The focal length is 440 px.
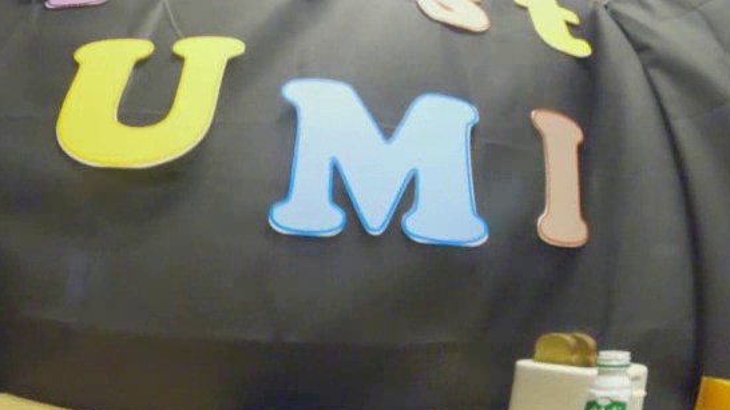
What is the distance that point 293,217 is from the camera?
66.9cm

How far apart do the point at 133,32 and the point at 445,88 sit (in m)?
0.66

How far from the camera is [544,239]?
2.468 ft

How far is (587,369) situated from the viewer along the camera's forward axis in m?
0.48

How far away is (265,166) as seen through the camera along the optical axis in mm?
690

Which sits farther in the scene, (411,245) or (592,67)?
(592,67)

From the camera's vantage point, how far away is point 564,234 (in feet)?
2.52

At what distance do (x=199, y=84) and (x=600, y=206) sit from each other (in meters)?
0.84

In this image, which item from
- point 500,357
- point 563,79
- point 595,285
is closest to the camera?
point 500,357

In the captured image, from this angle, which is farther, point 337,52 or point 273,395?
point 337,52

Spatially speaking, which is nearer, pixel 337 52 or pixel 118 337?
pixel 118 337

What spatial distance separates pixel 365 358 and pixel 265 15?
2.576 ft

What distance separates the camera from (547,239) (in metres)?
0.75

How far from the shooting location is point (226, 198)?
0.66 meters

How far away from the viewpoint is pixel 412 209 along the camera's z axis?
71.3cm

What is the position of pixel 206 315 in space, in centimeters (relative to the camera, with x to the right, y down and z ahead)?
(-23.8, 18.9, 59.1)

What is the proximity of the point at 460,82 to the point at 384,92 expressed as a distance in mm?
173

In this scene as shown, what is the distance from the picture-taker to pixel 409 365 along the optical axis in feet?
2.06

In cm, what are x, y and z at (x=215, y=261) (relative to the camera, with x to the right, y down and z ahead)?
(-22.9, 9.6, 62.2)

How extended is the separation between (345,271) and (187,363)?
29.8cm

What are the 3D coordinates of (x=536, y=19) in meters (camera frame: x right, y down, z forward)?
(0.474, -0.572, 0.981)

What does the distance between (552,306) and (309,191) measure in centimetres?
49.5

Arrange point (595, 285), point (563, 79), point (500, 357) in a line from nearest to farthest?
point (500, 357) → point (595, 285) → point (563, 79)
